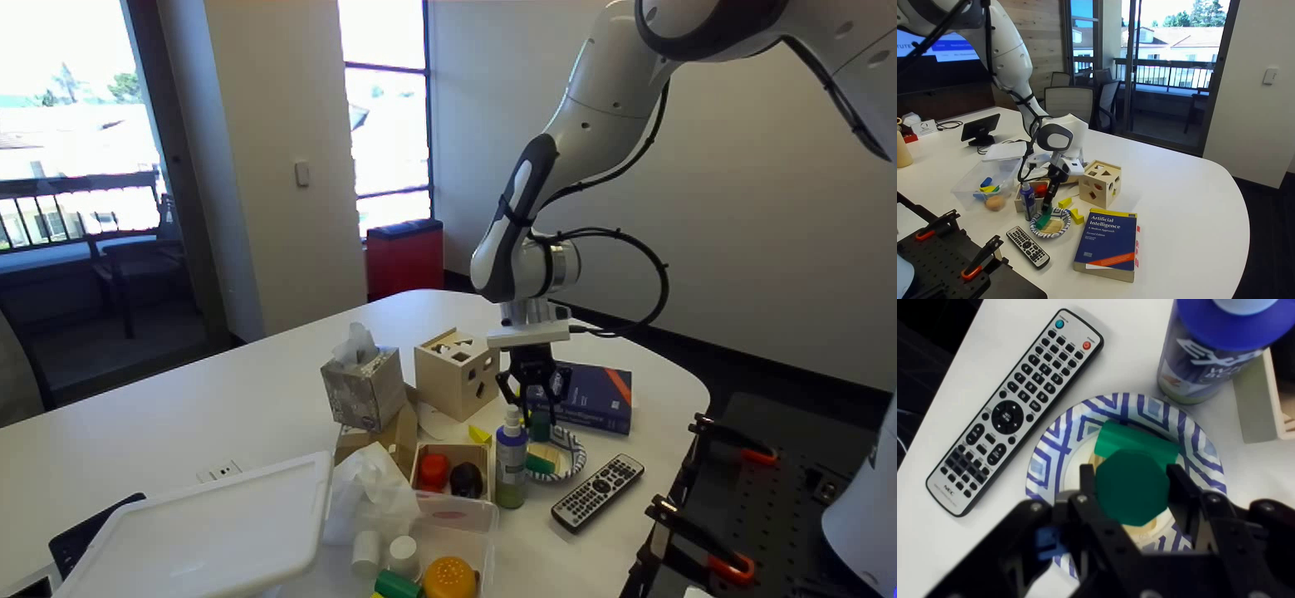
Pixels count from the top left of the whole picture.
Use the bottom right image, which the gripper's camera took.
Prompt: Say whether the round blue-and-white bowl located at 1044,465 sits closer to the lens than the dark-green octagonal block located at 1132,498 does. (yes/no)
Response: No.

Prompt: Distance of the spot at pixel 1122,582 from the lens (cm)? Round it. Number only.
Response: 7

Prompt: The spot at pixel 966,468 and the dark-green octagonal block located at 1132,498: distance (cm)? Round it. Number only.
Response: 17

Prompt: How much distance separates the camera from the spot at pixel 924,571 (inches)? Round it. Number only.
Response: 11

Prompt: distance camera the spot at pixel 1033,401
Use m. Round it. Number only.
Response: 0.26

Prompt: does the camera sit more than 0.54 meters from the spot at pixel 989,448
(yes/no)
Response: No.

